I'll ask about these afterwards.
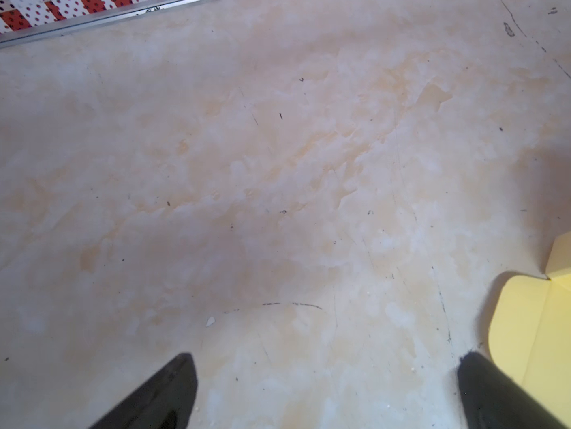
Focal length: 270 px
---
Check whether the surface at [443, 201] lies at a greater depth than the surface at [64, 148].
no
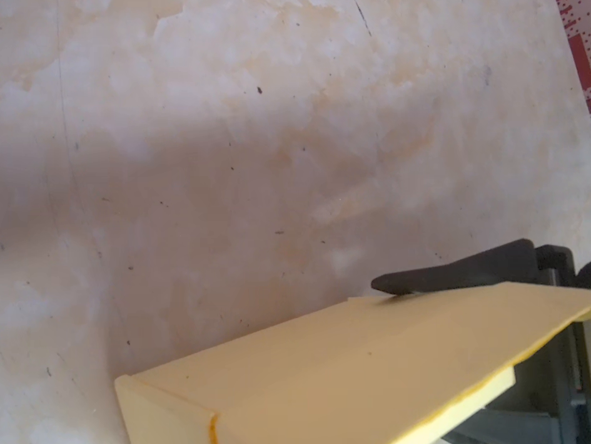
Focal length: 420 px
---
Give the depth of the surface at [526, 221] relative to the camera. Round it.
about 43 cm
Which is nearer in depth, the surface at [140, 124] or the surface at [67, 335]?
the surface at [67, 335]
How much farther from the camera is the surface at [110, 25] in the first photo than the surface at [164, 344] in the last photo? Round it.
12 cm
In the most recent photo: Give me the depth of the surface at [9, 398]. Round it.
about 17 cm
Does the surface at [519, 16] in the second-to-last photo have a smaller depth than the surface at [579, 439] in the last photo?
no
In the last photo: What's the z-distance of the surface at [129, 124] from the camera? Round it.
about 22 cm
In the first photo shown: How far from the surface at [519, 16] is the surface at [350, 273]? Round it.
about 37 cm
